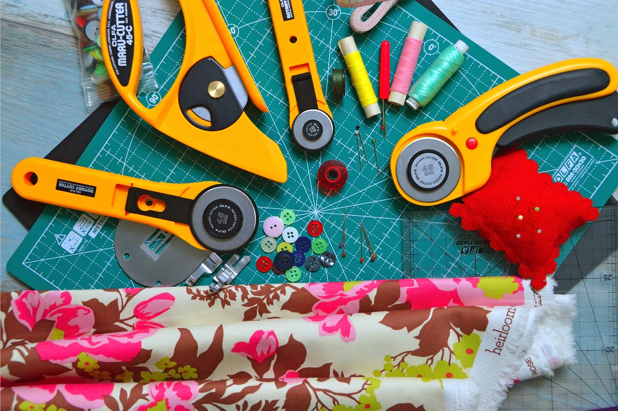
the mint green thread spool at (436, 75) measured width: 15mm
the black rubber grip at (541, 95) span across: 16mm
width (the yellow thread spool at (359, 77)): 11mm
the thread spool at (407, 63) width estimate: 12mm
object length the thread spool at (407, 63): 58mm
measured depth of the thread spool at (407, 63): 353mm
